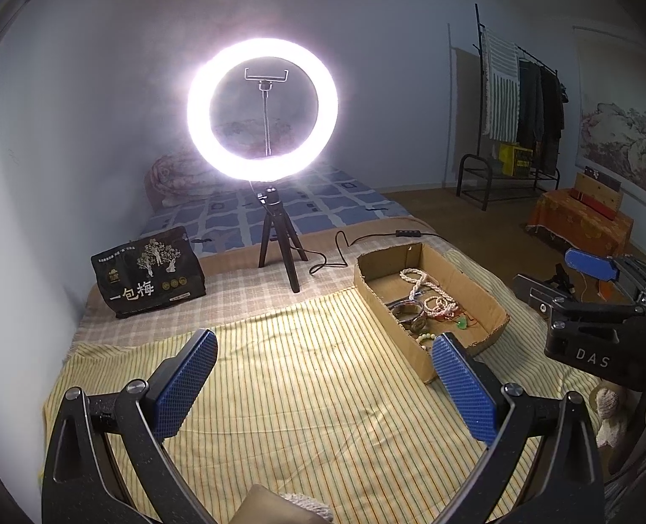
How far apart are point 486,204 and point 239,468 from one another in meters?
2.031

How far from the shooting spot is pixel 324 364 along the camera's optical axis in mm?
361

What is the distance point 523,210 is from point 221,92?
90.37 inches

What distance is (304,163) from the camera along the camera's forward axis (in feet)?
1.470

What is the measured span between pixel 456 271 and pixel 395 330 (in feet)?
0.592

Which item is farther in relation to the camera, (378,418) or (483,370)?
(378,418)

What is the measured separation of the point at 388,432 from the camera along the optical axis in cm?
26.2

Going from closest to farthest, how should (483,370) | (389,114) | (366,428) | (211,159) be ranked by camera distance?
(483,370) → (366,428) → (211,159) → (389,114)

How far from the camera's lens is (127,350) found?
356 mm

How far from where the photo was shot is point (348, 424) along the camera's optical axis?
277mm

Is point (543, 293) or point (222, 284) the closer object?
point (543, 293)

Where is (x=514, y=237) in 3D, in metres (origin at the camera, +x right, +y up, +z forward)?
(1.222, 0.153, 1.323)

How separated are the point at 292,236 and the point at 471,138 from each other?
7.354ft

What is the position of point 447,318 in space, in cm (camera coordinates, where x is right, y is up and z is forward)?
(21.4, -9.8, 40.6)

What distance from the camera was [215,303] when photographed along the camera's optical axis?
480 millimetres

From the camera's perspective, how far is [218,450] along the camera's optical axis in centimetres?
24.0

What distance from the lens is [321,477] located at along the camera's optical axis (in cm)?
21.8

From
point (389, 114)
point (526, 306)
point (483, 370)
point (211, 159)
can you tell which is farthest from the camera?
point (389, 114)

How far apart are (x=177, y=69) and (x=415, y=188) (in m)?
1.986

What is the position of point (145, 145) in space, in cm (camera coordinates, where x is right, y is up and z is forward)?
(-87.0, 56.9, 96.0)

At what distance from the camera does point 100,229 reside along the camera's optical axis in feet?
1.881

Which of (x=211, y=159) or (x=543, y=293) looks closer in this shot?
(x=543, y=293)

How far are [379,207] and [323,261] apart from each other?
413mm
